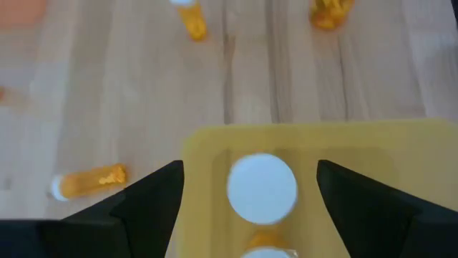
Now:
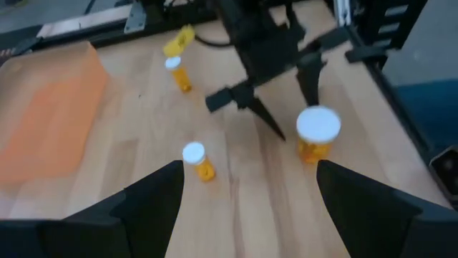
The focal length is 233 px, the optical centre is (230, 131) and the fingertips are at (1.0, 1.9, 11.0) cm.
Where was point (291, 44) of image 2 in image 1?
out of view
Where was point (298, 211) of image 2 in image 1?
[298, 80]
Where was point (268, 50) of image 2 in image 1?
out of view
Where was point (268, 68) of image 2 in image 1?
out of view
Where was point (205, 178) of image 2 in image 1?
[195, 34]
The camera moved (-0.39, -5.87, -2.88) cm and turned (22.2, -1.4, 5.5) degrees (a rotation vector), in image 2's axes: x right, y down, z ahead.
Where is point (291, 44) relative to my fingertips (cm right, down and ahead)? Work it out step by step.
Match in image 1: out of view, so can't triangulate
Depth by eye ≈ 22.1 cm
Right of the camera = (x - centre x) * depth / focal length = (291 - 230) * 22.1 / 233 = 5.8 cm
Down from the camera = (y - centre y) * depth / focal length = (44 - 131) * 22.1 / 233 = -8.3 cm
Offset = (right, down, depth) - fingertips = (5.8, -8.3, 22.1) - (1.0, 1.9, 11.0) = (4.8, -10.2, 11.1) cm
Between the fingers? no
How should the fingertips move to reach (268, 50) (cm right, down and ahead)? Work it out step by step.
Match in image 1: out of view, so can't triangulate
Depth by eye ≈ 22.3 cm
Right of the camera = (x - centre x) * depth / focal length = (268 - 230) * 22.3 / 233 = 3.6 cm
Down from the camera = (y - centre y) * depth / focal length = (50 - 131) * 22.3 / 233 = -7.8 cm
Offset = (right, down, depth) - fingertips = (3.6, -7.8, 22.3) - (1.0, 1.9, 11.0) = (2.6, -9.7, 11.3) cm
Between the fingers? no
